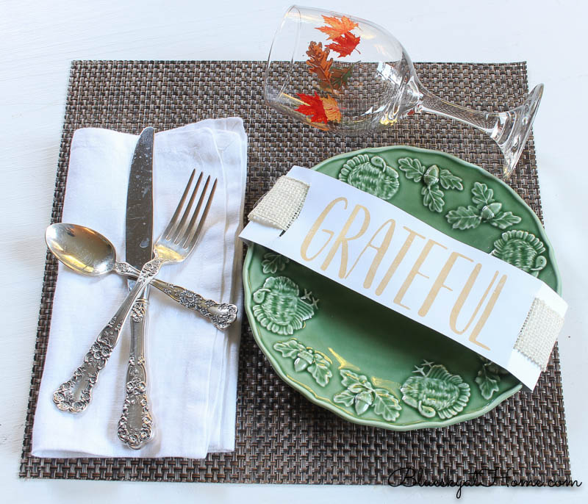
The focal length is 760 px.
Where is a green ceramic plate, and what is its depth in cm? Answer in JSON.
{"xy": [382, 338], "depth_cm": 62.5}
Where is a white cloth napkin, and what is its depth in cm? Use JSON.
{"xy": [170, 326], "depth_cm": 62.6}
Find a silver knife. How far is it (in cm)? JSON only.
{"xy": [138, 257], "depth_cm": 63.7}
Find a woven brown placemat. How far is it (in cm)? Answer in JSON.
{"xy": [262, 395], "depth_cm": 63.6}
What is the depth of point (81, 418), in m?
0.605
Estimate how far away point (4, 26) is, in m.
0.782
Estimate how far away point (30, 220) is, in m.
0.707
